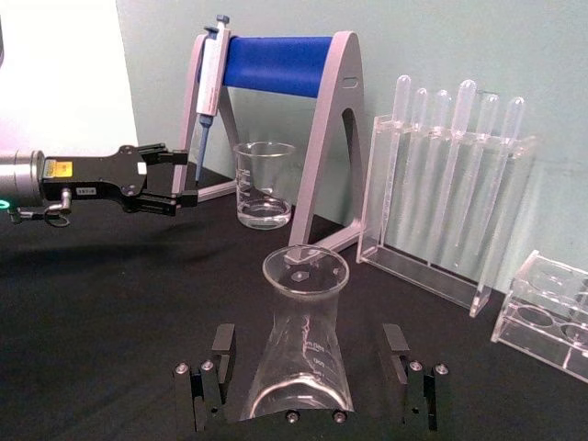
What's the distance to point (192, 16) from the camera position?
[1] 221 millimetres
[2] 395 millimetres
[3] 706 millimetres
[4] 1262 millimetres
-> 3
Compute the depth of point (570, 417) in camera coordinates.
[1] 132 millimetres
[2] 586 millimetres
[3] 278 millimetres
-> 3
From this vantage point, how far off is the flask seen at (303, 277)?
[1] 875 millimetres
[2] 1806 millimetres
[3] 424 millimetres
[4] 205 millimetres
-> 4
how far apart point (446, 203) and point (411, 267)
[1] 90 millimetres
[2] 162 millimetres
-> 1
